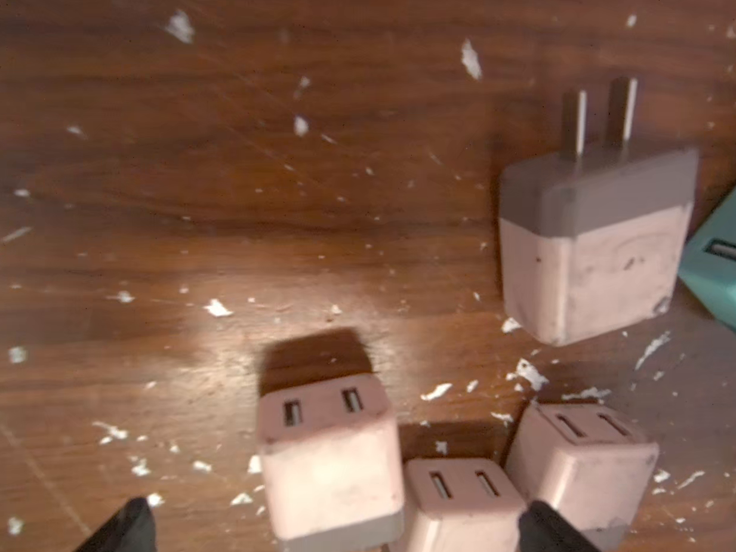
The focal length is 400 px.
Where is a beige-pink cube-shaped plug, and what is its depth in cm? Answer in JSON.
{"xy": [325, 427], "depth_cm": 11.4}
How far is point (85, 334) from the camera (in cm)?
11.3
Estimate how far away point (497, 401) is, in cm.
15.4
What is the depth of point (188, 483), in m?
0.138
